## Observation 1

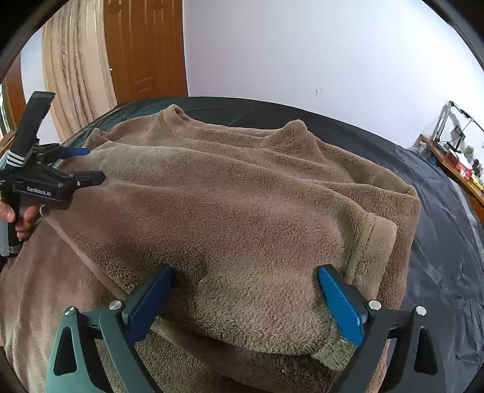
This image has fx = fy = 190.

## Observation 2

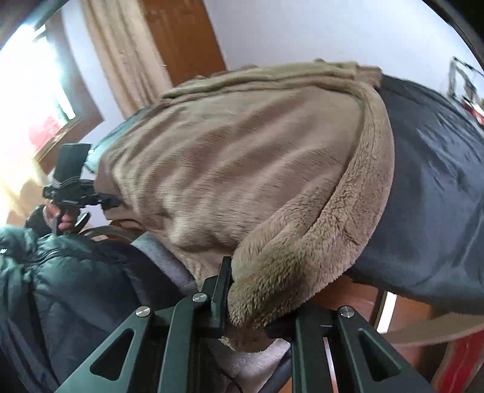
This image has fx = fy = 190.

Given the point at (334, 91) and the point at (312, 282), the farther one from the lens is the point at (334, 91).
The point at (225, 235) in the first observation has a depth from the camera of 11.6 centimeters.
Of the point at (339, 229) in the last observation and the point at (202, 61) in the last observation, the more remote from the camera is the point at (202, 61) in the last observation.
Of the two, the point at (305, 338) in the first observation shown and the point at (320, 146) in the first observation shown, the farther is the point at (320, 146) in the first observation shown.
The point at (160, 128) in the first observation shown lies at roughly 24.3 centimeters from the camera.
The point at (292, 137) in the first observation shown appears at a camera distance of 22.4 centimeters.
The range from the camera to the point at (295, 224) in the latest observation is 8.3 centimeters.
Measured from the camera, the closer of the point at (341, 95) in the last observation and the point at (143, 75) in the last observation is the point at (341, 95) in the last observation.
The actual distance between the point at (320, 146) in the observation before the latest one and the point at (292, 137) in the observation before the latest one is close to 3.9 centimeters.
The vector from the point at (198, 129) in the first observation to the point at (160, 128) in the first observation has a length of 6.4 centimeters.
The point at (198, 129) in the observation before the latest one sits 24.4 centimeters from the camera.
